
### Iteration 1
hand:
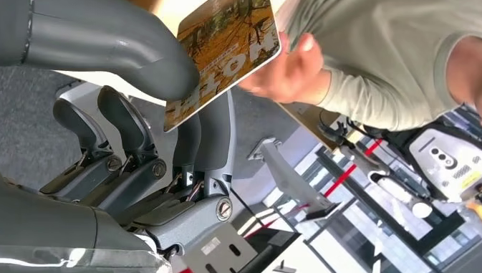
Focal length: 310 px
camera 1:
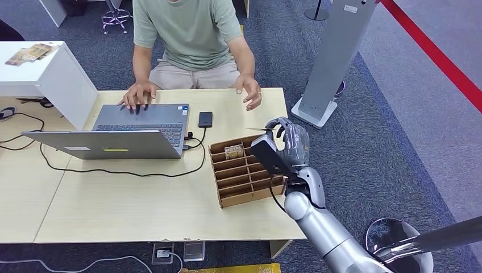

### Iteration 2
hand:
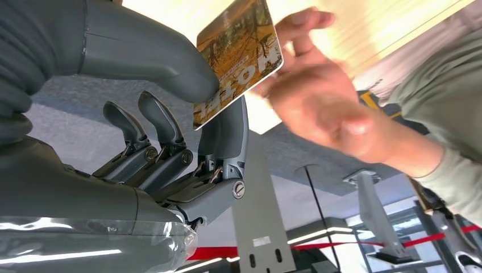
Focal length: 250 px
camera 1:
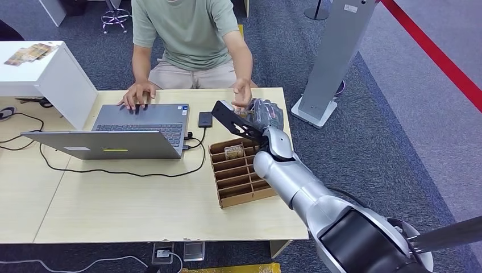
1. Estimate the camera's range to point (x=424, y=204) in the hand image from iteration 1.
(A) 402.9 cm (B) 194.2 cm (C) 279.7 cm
B
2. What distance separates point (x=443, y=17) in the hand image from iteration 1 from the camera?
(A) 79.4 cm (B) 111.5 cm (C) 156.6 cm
A
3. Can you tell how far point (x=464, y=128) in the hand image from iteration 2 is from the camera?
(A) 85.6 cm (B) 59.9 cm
B
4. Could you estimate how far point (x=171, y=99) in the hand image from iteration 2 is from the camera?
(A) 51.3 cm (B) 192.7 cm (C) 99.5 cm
B
